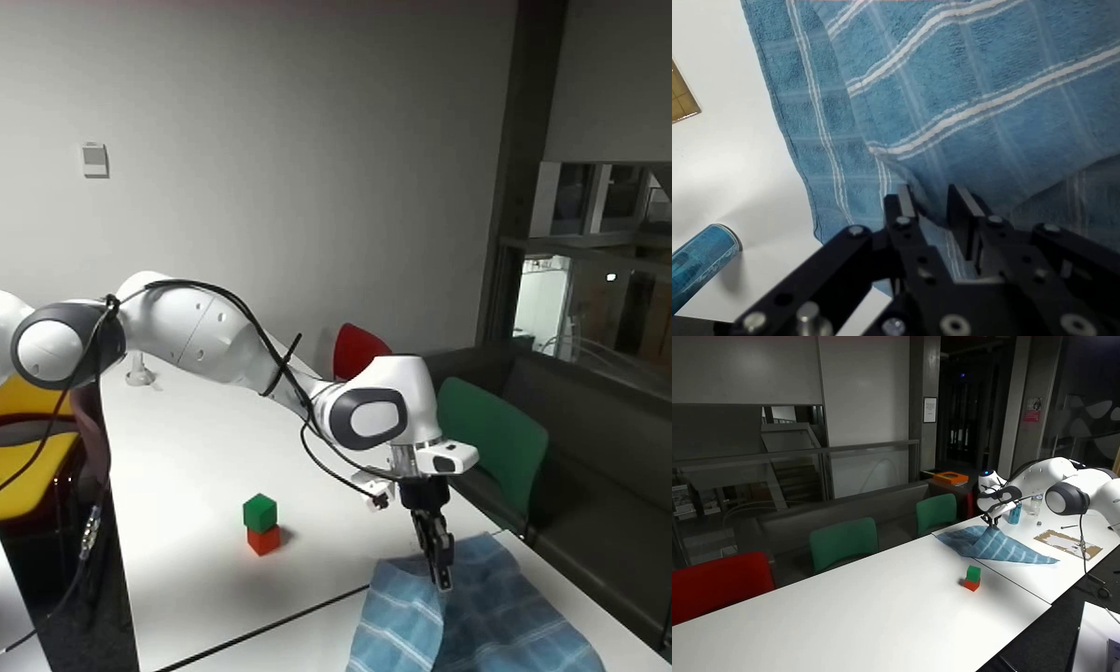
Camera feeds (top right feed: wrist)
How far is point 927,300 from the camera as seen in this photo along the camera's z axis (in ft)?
0.264

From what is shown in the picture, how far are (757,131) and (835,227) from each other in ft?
0.497

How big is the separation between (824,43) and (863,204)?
0.574ft

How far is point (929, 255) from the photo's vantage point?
10.0cm

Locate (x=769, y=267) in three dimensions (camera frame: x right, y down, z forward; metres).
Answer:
(-0.205, 0.161, 0.498)

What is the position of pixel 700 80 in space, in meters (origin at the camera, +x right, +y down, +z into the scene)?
(-0.235, -0.105, 0.366)

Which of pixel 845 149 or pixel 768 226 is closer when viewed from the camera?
pixel 845 149

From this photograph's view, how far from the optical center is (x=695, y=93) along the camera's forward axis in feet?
1.240

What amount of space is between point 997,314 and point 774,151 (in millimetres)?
352

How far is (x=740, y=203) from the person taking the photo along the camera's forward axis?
44.7 centimetres

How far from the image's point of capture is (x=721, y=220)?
0.483 metres

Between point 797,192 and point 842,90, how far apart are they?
0.158 metres

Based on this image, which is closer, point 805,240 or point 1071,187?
point 1071,187

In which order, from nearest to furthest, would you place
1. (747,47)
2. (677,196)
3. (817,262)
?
1. (817,262)
2. (747,47)
3. (677,196)

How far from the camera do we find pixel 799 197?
404 mm

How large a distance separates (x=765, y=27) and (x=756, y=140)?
136 millimetres

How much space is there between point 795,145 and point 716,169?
154mm

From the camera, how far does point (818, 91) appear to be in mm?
322

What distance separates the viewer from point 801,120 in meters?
0.345

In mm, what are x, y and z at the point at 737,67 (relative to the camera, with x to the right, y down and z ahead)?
(-177, -112, 341)

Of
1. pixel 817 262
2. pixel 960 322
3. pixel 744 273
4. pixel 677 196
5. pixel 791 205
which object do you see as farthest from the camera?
pixel 744 273

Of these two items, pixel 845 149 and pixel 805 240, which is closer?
pixel 845 149

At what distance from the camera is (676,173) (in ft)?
1.525
